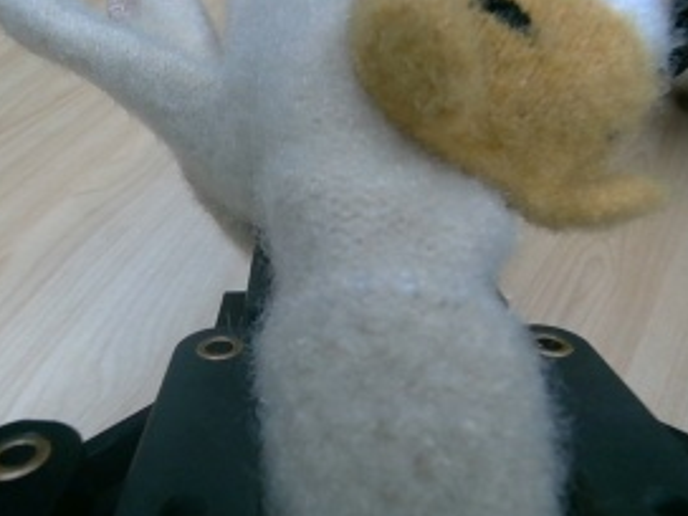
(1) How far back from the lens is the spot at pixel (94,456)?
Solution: It's roughly 67 mm from the lens.
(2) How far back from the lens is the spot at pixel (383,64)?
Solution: It's roughly 70 mm from the lens.
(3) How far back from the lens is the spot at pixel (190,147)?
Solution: It's roughly 95 mm from the lens.
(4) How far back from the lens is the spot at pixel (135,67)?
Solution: It's roughly 95 mm from the lens.
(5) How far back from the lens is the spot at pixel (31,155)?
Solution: It's roughly 279 mm from the lens.
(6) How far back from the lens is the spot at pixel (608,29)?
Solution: It's roughly 64 mm from the lens.
